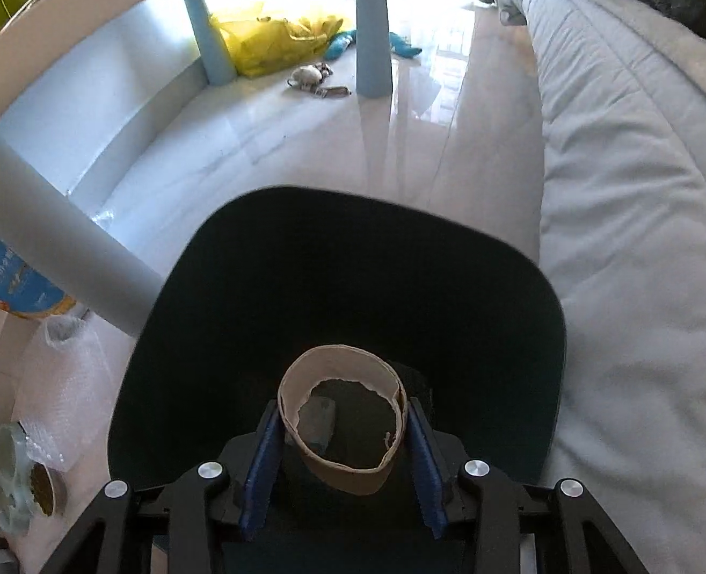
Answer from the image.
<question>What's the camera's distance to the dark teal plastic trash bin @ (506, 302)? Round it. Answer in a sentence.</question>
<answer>The depth of the dark teal plastic trash bin @ (506, 302) is 19 centimeters.</answer>
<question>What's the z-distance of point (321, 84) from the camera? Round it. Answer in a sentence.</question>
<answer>Measured from the camera, point (321, 84) is 70 centimeters away.</answer>
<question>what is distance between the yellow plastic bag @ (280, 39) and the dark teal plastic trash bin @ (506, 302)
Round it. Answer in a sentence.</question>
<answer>The actual distance between the yellow plastic bag @ (280, 39) and the dark teal plastic trash bin @ (506, 302) is close to 88 centimeters.</answer>
